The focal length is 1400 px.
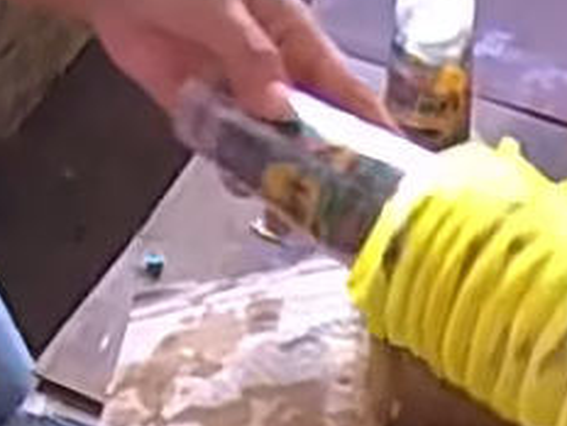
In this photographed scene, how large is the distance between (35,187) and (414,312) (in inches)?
53.42

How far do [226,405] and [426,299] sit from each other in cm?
13.6

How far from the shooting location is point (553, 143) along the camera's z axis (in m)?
0.846

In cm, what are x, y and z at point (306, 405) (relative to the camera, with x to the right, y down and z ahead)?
(0.9, 7.6, 56.1)

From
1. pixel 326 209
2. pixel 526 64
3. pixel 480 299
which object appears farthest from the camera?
pixel 526 64

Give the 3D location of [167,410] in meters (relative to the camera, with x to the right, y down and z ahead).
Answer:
(-0.049, 0.083, 0.590)

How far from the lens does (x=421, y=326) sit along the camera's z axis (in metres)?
0.474

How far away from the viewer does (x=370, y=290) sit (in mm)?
485

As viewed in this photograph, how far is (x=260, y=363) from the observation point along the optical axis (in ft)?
1.925

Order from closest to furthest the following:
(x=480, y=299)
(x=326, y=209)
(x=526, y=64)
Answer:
(x=480, y=299) < (x=326, y=209) < (x=526, y=64)

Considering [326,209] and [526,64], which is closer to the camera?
[326,209]

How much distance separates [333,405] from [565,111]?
0.374 m

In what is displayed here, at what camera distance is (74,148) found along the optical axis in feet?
5.849

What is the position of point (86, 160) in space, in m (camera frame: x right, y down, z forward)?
(-0.253, -0.067, 1.786)

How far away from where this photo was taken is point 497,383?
1.515ft

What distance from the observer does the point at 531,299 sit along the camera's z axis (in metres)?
0.451

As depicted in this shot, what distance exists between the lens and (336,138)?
0.513 metres

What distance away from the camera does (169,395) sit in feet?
1.955

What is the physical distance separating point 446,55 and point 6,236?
1.148 m

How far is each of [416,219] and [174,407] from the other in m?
0.164

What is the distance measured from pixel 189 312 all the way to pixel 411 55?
0.634 ft

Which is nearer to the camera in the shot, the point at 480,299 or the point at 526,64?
the point at 480,299
